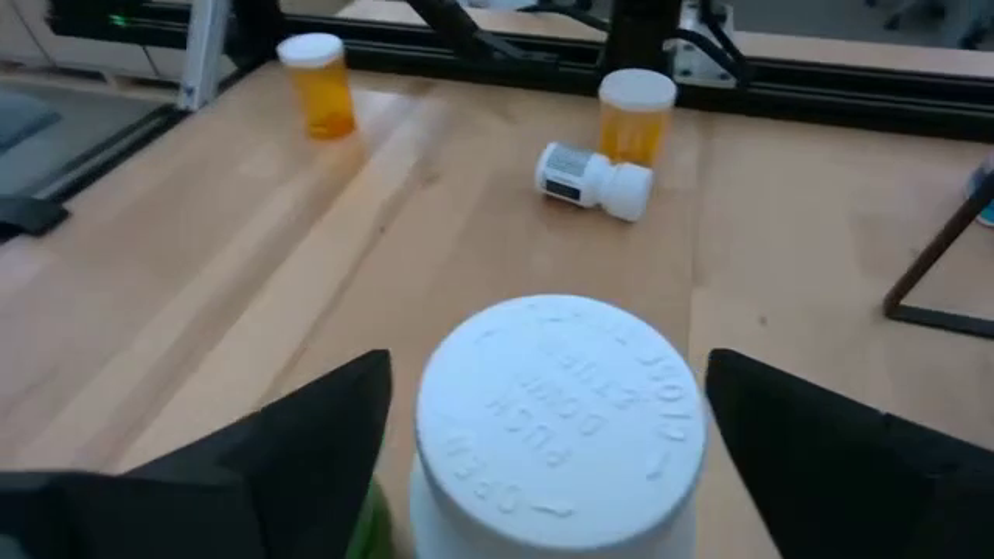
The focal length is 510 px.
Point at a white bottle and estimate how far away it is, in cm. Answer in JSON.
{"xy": [578, 177], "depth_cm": 30.9}
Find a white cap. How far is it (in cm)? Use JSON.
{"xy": [637, 90], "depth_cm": 30.7}
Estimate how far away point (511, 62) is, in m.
0.438
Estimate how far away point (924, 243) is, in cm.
30.2
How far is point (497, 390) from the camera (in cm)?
8.8
